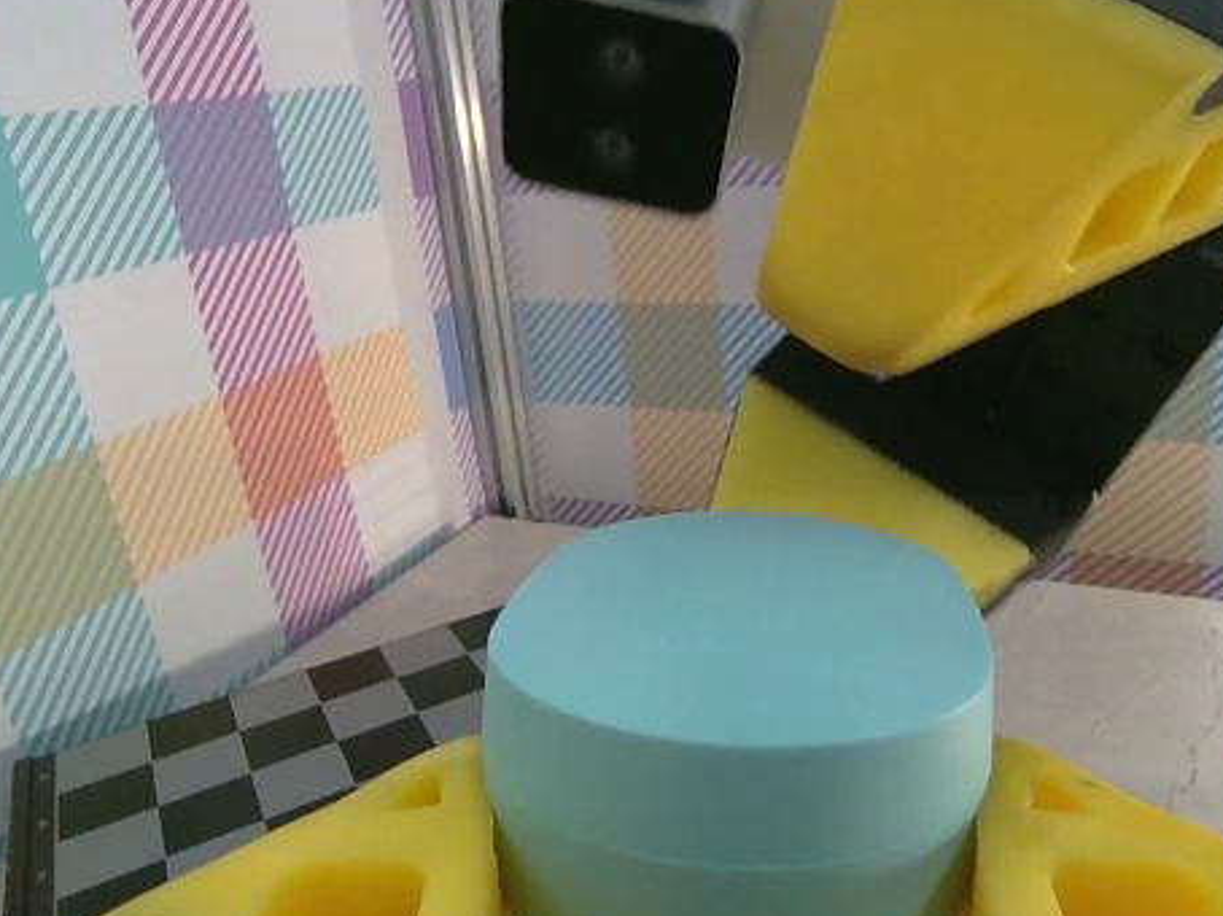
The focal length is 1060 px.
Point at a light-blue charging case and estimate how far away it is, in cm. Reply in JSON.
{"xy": [736, 704], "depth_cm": 6.8}
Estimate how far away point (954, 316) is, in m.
0.089
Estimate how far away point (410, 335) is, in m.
0.826
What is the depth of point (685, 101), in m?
0.167
